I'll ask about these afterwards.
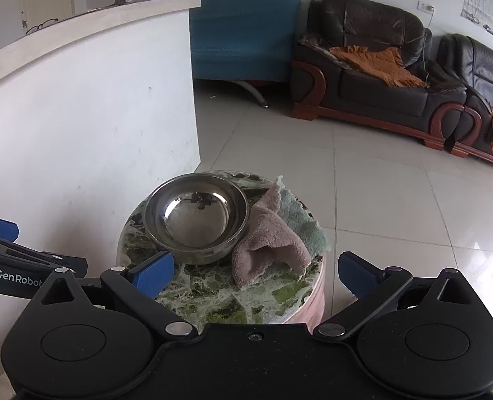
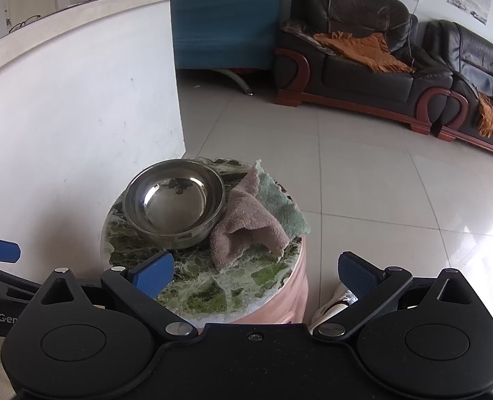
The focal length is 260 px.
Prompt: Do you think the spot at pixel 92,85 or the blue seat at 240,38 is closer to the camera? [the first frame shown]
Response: The spot at pixel 92,85.

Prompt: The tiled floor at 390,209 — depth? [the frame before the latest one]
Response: It's about 1.09 meters away.

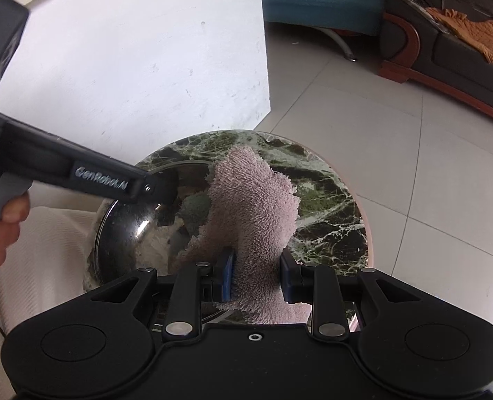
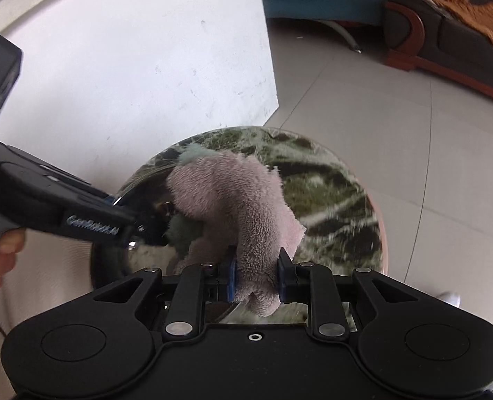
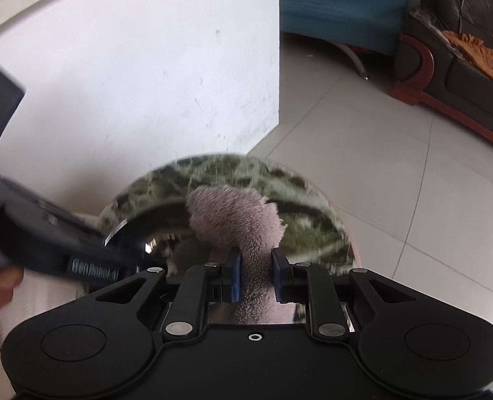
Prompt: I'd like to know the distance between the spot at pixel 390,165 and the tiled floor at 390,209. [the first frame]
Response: Close to 0.37 meters.

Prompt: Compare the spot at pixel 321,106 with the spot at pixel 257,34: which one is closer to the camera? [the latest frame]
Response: That would be the spot at pixel 257,34.

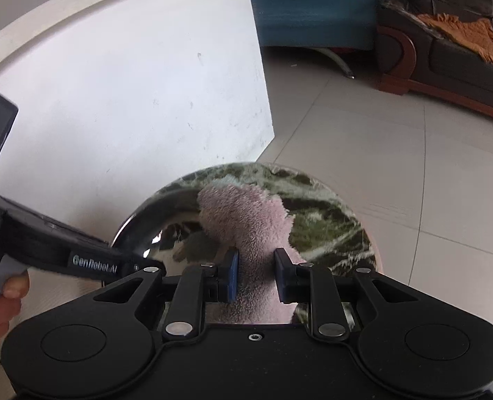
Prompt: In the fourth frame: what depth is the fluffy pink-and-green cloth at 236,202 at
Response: It's roughly 0.14 meters from the lens.

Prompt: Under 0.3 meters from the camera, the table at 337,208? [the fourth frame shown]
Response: yes

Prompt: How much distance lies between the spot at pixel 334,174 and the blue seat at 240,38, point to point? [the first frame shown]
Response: They're about 1.38 meters apart.

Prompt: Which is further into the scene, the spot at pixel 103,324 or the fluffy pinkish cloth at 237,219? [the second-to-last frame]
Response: The fluffy pinkish cloth at 237,219 sits farther back.

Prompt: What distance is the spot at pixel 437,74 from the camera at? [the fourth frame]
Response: Roughly 1.08 meters from the viewpoint.

